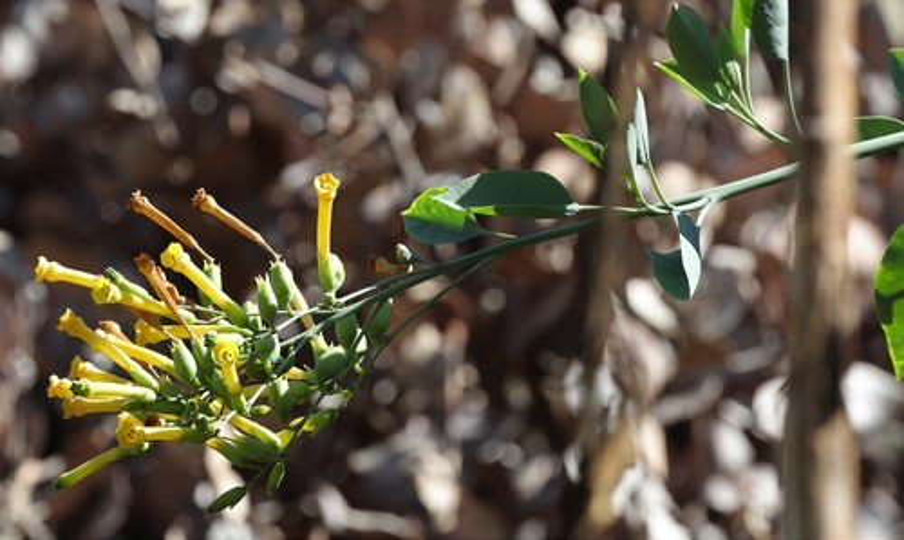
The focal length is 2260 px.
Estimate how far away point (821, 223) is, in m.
0.500
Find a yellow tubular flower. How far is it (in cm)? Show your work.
Pixel: (181, 333)
Opposite edges: (136, 333), (250, 331)
Apparent span = √((250 - 136)² + (333 - 331)²) = 114 px
Physical span ≈ 3.5 cm
Distance = focal length × physical span / apparent span = 2260 × 3.5 / 114 = 69.4 cm
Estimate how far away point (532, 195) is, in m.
0.729
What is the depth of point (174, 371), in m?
0.690
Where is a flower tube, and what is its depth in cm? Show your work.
Pixel: (324, 233)
Opposite edges: (324, 174), (329, 293)
Apparent span = √((329 - 324)² + (293 - 174)²) = 119 px
Physical span ≈ 3.8 cm
Distance = focal length × physical span / apparent span = 2260 × 3.8 / 119 = 72.2 cm
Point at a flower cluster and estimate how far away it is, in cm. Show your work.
Pixel: (216, 351)
Opposite edges: (53, 376), (386, 325)
Apparent span = √((386 - 53)² + (376 - 325)²) = 337 px
Physical span ≈ 10.4 cm
Distance = focal length × physical span / apparent span = 2260 × 10.4 / 337 = 69.7 cm
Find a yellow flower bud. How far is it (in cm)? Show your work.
Pixel: (93, 405)
Opposite edges: (64, 409), (129, 401)
Apparent span = √((129 - 64)² + (409 - 401)²) = 65 px
Physical span ≈ 2.0 cm
Distance = focal length × physical span / apparent span = 2260 × 2.0 / 65 = 69.5 cm
